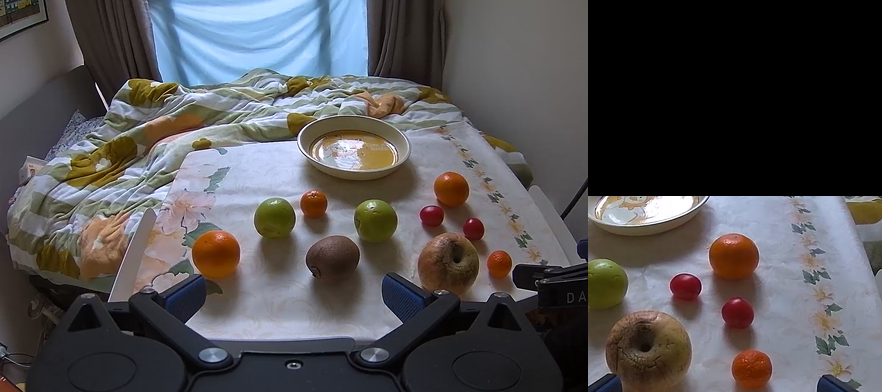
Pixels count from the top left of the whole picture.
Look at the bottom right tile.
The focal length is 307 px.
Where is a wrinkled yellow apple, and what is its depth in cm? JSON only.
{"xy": [648, 352], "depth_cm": 23.2}
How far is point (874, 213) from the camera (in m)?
0.615
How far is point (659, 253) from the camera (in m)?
0.378
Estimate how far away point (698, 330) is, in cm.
30.9
